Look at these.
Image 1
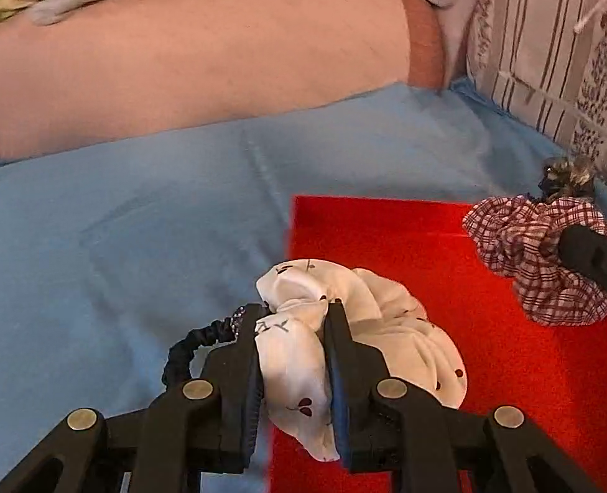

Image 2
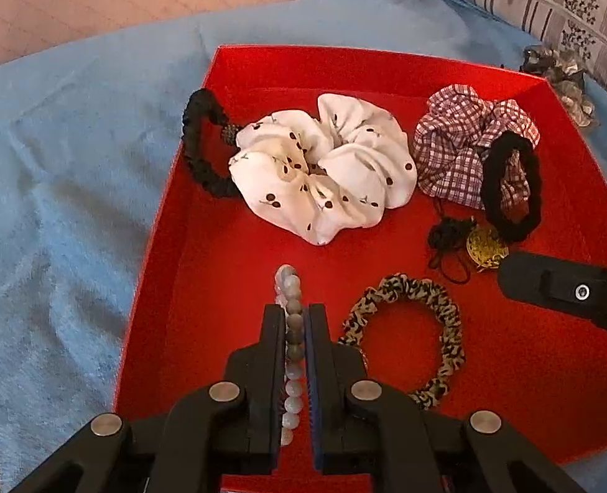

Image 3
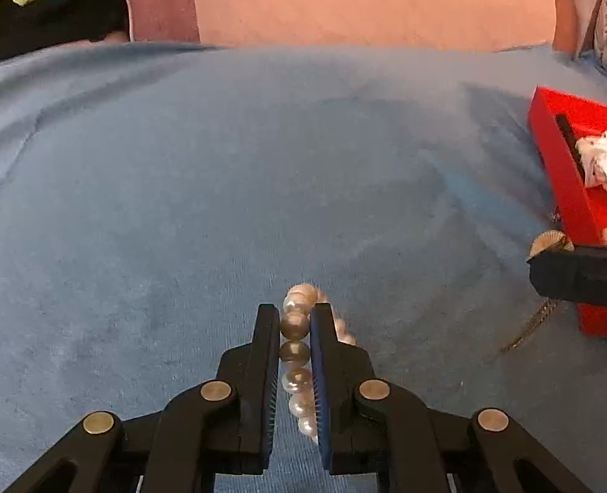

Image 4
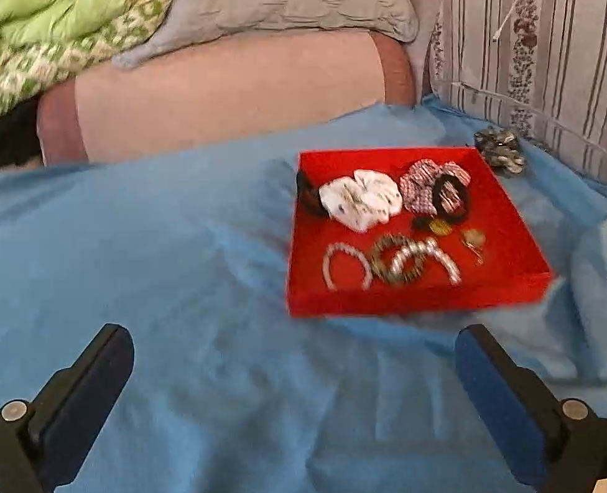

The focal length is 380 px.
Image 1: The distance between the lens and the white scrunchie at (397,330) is 12.5 centimetres.
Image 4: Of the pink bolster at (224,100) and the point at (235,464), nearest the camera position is the point at (235,464).
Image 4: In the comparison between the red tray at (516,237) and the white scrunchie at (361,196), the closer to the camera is the red tray.
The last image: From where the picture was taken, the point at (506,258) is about 35.1 centimetres away.
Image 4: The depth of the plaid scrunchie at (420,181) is 41.7 centimetres.
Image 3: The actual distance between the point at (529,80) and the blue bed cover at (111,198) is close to 52.3 centimetres.
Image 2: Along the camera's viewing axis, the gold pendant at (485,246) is 17.8 centimetres out.
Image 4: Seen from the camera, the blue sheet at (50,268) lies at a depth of 36.9 centimetres.
